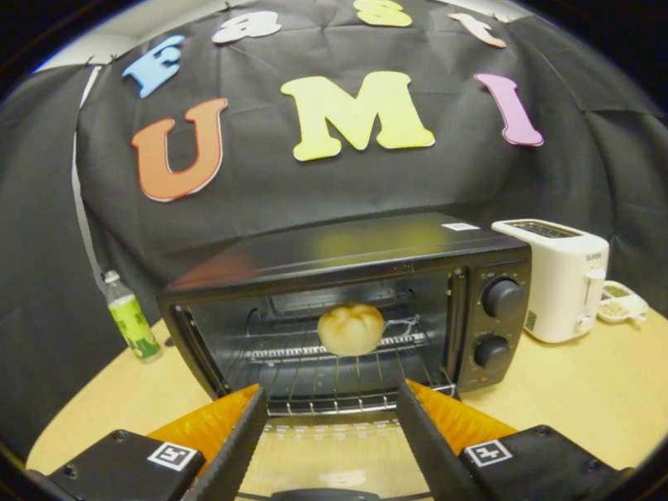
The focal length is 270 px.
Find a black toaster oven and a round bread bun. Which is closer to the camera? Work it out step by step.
Black toaster oven: at (436, 269), depth ≈ 17.9 cm
Round bread bun: at (352, 323), depth ≈ 26.0 cm
Compare the depths: 17.9 < 26.0
Closer: black toaster oven
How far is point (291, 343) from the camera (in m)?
0.340
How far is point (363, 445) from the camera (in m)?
0.220
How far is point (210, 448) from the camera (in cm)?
7.9
